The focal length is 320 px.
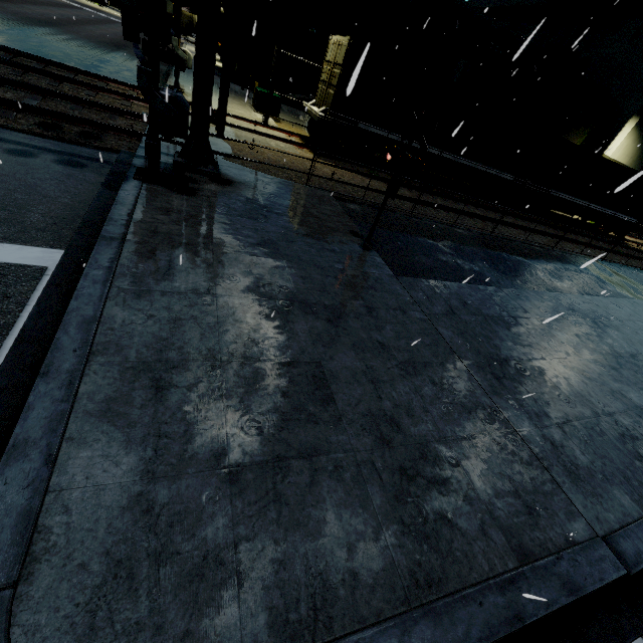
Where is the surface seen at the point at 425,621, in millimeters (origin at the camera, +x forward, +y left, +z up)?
(2369, -766, -2210)

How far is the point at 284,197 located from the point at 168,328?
5.92m

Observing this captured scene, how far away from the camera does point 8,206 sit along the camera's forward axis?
505 cm

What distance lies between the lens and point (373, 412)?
379cm

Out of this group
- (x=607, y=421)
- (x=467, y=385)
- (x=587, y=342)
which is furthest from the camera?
(x=587, y=342)

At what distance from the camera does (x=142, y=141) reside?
331 inches

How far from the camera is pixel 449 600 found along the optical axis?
2521mm

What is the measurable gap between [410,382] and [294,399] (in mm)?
1729

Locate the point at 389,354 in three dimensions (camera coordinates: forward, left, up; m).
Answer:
(4.75, -1.00, -0.48)

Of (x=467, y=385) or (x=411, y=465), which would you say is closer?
(x=411, y=465)

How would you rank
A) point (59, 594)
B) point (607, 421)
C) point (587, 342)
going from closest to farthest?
point (59, 594)
point (607, 421)
point (587, 342)

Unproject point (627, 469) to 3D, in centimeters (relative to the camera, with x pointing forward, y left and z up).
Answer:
(441, -420, -203)

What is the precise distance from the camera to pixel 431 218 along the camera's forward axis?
1212cm

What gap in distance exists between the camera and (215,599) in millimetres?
2125

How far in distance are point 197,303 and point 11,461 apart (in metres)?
2.40

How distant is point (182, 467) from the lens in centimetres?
268

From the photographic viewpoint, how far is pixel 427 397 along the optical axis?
169 inches

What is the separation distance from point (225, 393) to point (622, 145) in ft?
135

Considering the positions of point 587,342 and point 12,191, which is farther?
point 587,342

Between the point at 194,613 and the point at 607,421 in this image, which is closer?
the point at 194,613

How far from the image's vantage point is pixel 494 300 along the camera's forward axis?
7586 millimetres

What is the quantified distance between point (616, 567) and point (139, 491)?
4.53 m

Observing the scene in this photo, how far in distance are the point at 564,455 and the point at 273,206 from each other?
7273 mm
